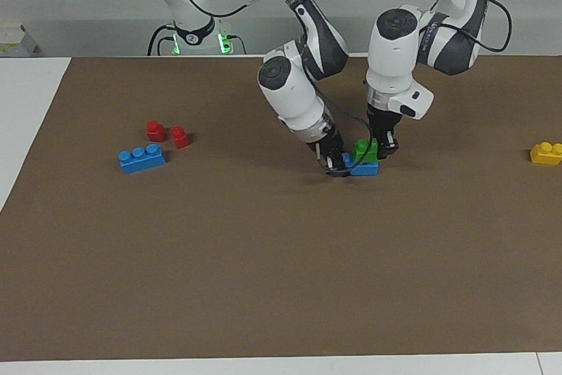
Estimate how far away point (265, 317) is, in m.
0.820
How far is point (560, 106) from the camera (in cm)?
114.5
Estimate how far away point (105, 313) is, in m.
0.819
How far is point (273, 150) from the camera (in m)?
1.047
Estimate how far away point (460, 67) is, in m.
0.761
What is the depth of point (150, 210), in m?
0.945
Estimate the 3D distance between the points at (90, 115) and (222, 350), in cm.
70.3
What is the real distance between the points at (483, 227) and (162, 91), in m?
0.892
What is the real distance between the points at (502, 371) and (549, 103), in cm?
70.5
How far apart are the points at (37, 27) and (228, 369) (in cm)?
181.2
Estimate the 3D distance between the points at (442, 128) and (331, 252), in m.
0.446
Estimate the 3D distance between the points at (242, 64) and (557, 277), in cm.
95.2
